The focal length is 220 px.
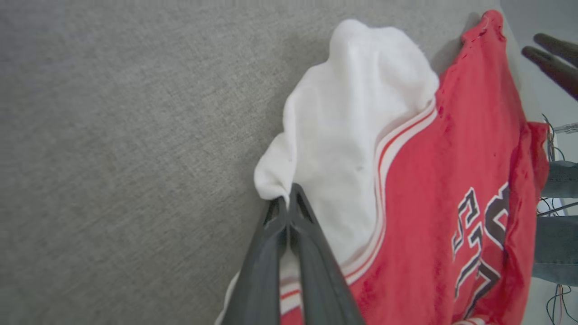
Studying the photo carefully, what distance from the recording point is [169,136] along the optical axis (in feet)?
0.309

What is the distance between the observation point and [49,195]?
2.93 inches

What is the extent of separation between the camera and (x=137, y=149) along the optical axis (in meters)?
0.089

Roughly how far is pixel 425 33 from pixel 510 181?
19.5 cm

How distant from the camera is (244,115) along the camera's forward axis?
110 millimetres

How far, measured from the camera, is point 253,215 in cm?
10.7

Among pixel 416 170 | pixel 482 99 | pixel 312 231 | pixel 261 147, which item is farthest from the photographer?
pixel 482 99

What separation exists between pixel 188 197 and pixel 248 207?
0.088 feet

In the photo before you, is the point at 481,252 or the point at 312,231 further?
the point at 481,252

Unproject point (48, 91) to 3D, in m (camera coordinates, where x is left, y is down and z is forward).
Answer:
(0.087, -0.023, 0.076)

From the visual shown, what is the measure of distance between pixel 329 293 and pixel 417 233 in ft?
0.395

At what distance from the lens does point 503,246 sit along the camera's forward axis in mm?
200

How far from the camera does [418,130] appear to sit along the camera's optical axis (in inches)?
5.66

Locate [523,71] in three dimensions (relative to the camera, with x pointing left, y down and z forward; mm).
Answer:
(-404, -142, 361)

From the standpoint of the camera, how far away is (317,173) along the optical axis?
0.107m

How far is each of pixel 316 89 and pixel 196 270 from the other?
101 mm

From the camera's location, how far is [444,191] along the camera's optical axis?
0.164m

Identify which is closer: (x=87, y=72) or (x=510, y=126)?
(x=87, y=72)

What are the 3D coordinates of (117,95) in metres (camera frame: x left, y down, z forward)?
(0.069, -0.024, 0.087)

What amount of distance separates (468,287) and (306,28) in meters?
0.236

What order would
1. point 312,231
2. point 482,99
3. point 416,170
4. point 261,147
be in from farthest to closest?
point 482,99 → point 416,170 → point 261,147 → point 312,231

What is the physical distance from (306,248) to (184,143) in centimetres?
6.7

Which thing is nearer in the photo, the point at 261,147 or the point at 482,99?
the point at 261,147
